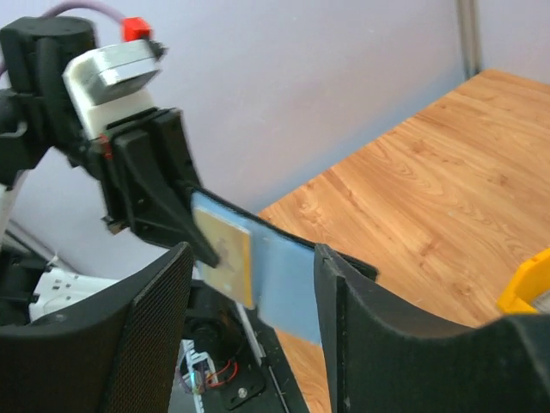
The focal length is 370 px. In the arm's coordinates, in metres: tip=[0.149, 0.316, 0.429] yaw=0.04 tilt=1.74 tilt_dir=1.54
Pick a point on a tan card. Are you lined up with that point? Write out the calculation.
Tan card: pixel (225, 254)
Where the gripper would land if it went straight down: below the picture
Error right in the picture ≈ -0.068 m
Error up in the picture ≈ 0.097 m
Picture right, in the arm's axes = (cos(yaw), sin(yaw)) = (cos(0.04), sin(0.04)) = (0.999, 0.040)
Picture up, in the arm's axes = (-sin(yaw), cos(yaw)) = (-0.040, 0.999)
Move = error right * picture right + error up * picture up = -0.068 * (0.999, 0.040) + 0.097 * (-0.040, 0.999) = (-0.072, 0.094) m
New position = tip + move = (0.149, 0.316) + (-0.072, 0.094) = (0.077, 0.410) m
Length of the move = sqrt((-0.072)^2 + 0.094^2) = 0.118 m
Lined up (within 0.02 m)? 0.118 >= 0.02, so no
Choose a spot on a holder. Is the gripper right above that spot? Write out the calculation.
Holder: pixel (284, 280)
Where the gripper would land if it went straight down: below the picture
Error right in the picture ≈ -0.026 m
Error up in the picture ≈ 0.071 m
Picture right, in the arm's axes = (cos(yaw), sin(yaw)) = (cos(0.04), sin(0.04)) = (0.999, 0.040)
Picture up, in the arm's axes = (-sin(yaw), cos(yaw)) = (-0.040, 0.999)
Move = error right * picture right + error up * picture up = -0.026 * (0.999, 0.040) + 0.071 * (-0.040, 0.999) = (-0.029, 0.070) m
New position = tip + move = (0.149, 0.316) + (-0.029, 0.070) = (0.120, 0.386) m
Length of the move = sqrt((-0.029)^2 + 0.070^2) = 0.076 m
Lined up (within 0.02 m)? 0.076 >= 0.02, so no
